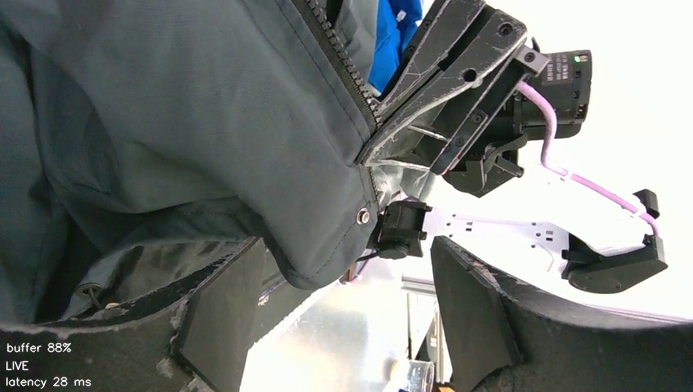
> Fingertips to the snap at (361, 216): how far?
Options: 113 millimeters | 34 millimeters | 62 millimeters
62 millimeters
